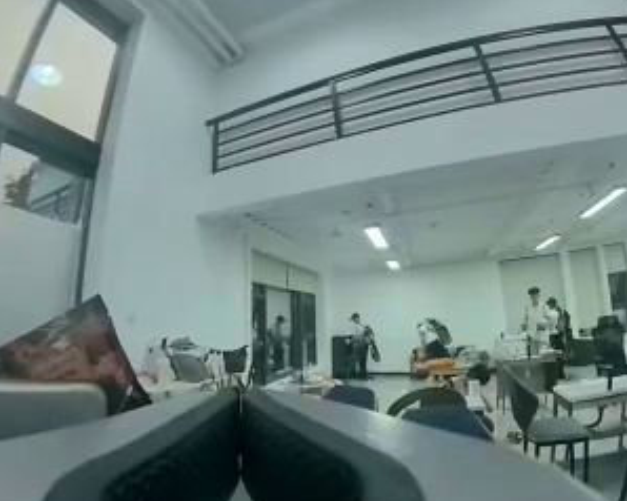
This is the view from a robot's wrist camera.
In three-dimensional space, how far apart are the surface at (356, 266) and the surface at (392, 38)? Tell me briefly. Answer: They're about 483 centimeters apart.
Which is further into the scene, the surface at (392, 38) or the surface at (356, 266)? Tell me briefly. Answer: Farther: the surface at (356, 266)
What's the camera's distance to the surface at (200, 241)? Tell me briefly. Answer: That's 339 centimeters.
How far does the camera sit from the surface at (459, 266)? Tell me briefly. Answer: The camera is 692 centimeters from the surface at (459, 266).
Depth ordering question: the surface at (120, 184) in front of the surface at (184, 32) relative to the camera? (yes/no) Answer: yes
